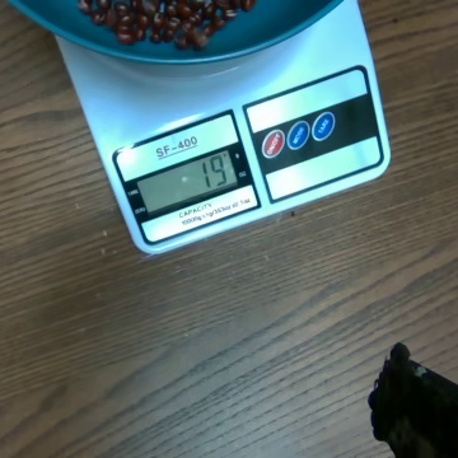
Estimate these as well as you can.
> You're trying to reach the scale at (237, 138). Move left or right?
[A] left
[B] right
B
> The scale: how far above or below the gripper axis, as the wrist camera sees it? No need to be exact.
up by 2 centimeters
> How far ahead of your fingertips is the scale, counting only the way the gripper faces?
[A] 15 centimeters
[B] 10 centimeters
A
